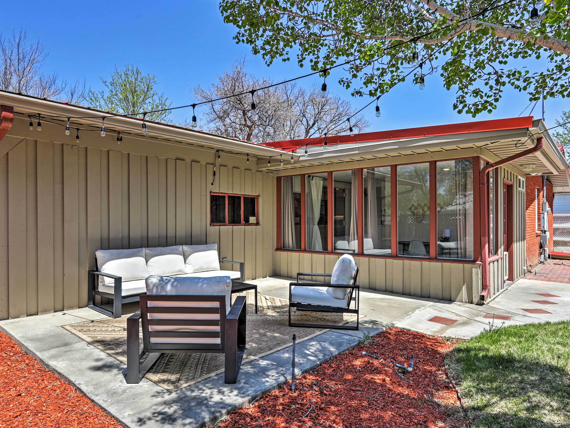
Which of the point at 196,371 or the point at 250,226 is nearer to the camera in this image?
the point at 196,371

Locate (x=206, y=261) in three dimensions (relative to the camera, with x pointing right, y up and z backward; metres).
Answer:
(-1.45, -0.88, -6.78)

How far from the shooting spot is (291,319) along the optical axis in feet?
16.6

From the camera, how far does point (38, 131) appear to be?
520 centimetres

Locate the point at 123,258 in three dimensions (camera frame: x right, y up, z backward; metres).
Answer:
(-2.53, -0.71, -5.78)

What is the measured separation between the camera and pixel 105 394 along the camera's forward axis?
2.85 m

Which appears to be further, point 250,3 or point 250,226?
point 250,226

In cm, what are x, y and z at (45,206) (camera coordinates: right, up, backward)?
(-343, 10, -530)

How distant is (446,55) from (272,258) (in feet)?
18.4

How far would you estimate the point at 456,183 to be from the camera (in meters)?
6.44

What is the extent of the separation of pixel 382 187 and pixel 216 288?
488 centimetres

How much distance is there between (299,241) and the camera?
8.58 metres

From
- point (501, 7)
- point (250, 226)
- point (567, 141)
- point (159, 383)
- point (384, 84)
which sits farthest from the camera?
point (567, 141)

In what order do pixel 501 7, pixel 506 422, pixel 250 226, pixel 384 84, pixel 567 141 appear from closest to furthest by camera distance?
1. pixel 506 422
2. pixel 501 7
3. pixel 384 84
4. pixel 250 226
5. pixel 567 141

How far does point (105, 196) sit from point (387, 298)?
5.10 m

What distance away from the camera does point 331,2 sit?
17.7 feet

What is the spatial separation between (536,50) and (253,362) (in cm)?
471

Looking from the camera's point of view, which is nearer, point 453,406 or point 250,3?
point 453,406

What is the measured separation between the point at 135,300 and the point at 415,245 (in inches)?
193

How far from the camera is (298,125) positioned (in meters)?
22.0

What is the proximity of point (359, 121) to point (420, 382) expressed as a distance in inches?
925

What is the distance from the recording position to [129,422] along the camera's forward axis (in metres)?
2.45

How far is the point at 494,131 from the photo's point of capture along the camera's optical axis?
17.8 feet
